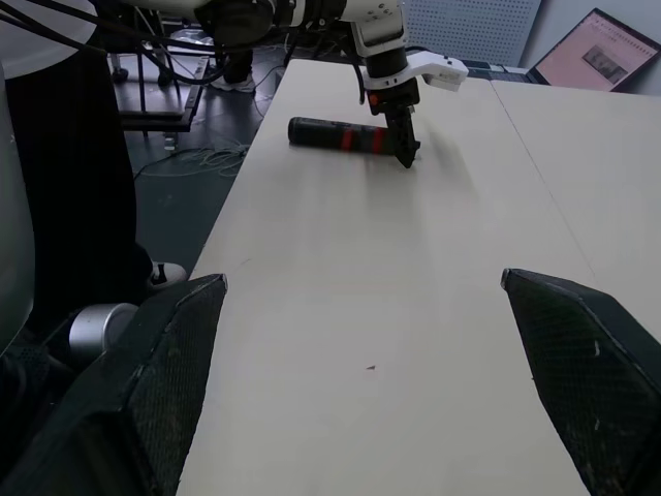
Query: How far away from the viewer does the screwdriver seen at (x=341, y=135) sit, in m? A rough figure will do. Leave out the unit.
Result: 0.50
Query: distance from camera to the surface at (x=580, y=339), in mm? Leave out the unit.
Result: 73
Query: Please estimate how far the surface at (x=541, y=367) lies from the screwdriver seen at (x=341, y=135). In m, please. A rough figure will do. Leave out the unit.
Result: 0.45
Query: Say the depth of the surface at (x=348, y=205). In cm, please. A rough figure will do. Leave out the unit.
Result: 44
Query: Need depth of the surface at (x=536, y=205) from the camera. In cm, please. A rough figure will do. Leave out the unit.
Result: 47
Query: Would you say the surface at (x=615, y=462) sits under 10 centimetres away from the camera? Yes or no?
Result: yes
